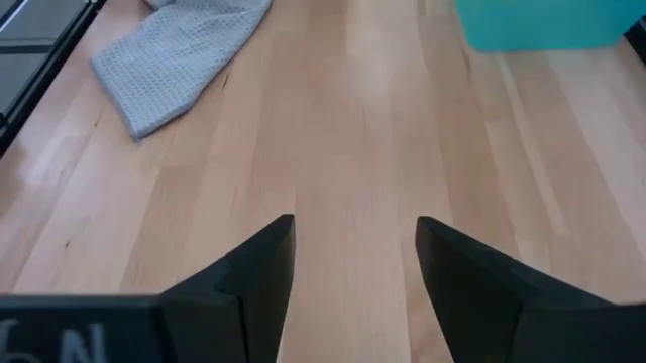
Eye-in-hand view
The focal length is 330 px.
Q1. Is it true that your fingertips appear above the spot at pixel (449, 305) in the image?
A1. yes

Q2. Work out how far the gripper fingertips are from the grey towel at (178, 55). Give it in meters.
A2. around 0.404 meters

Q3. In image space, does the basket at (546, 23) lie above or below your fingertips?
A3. above

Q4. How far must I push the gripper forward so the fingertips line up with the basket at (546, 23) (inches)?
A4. around 11.9 inches

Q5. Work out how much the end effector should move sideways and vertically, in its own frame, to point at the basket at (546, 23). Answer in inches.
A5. right: 9.3 inches, up: 3.7 inches

